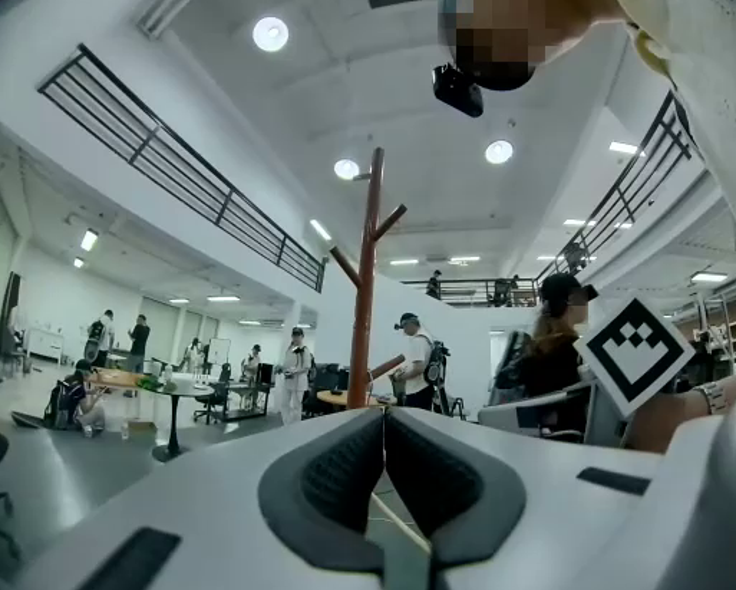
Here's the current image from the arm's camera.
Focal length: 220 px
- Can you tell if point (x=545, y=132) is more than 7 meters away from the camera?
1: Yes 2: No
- 2
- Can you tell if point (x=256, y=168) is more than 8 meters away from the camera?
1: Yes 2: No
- 2
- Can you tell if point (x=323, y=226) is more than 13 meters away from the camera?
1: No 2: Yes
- 1
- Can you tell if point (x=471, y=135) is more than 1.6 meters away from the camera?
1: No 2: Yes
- 2
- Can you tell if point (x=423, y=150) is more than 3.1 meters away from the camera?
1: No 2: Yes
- 2
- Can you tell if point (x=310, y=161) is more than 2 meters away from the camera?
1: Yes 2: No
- 1
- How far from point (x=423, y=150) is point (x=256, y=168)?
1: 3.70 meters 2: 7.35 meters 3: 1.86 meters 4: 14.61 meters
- 1
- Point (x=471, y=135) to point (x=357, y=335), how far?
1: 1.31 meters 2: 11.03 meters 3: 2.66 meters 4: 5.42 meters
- 4
